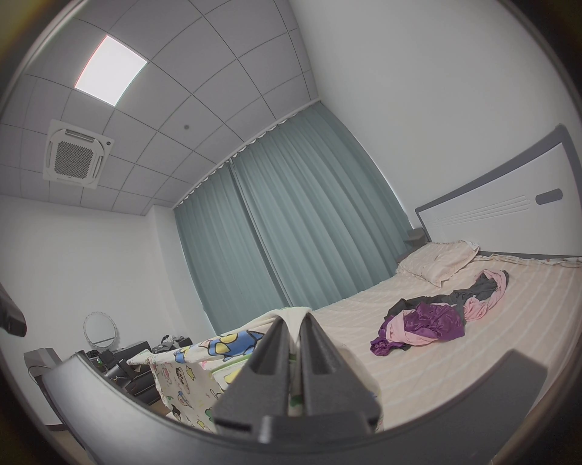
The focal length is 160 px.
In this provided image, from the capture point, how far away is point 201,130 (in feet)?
5.45

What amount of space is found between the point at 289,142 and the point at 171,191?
2215 mm

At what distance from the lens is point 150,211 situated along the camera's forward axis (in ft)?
7.73

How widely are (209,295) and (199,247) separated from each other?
2.660 feet

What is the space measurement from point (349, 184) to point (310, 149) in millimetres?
722

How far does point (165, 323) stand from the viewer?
203.9 cm

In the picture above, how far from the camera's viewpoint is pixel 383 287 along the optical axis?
3.895 feet

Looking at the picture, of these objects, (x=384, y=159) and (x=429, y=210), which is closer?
(x=429, y=210)

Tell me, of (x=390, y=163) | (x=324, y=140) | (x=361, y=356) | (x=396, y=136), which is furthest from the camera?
(x=324, y=140)

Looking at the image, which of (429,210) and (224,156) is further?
(224,156)

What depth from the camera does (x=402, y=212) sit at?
5.207 ft

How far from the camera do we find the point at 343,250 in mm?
1763

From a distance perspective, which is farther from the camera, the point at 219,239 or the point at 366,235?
the point at 219,239

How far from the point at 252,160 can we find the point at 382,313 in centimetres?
242.4

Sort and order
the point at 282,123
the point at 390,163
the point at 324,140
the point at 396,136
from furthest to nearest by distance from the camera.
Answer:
the point at 282,123 > the point at 324,140 > the point at 390,163 > the point at 396,136

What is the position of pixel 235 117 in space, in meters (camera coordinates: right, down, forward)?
(-0.740, -1.530, 1.741)

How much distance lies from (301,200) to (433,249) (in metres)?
1.51

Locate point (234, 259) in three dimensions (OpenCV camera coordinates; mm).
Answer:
(-814, 394, 2193)

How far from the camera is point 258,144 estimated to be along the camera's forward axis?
222.9 cm

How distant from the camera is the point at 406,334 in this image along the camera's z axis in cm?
47.0

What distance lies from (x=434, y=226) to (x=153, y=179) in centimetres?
355.6

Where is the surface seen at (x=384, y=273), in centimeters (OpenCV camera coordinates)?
(107.5, 47.2, 160.0)

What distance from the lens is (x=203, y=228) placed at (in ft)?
7.99
